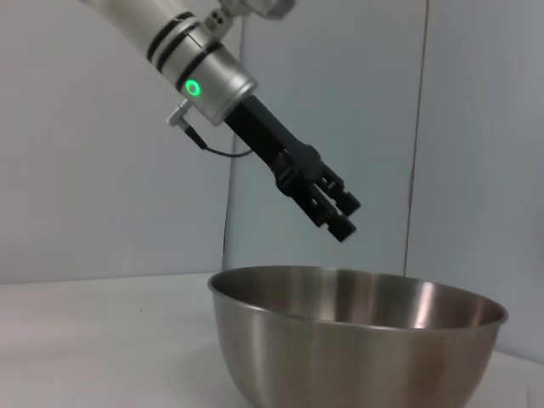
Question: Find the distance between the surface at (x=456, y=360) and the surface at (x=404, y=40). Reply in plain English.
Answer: Just about 53.1 centimetres.

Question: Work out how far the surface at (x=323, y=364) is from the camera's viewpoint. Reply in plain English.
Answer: It's roughly 29.4 centimetres from the lens.

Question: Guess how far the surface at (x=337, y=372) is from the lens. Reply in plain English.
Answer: Around 29.2 centimetres.

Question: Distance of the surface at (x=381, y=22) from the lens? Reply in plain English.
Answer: 73.3 centimetres.

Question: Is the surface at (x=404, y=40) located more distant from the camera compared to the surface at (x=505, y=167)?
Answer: yes

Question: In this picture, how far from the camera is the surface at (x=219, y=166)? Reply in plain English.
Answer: 86.8 centimetres, roughly.

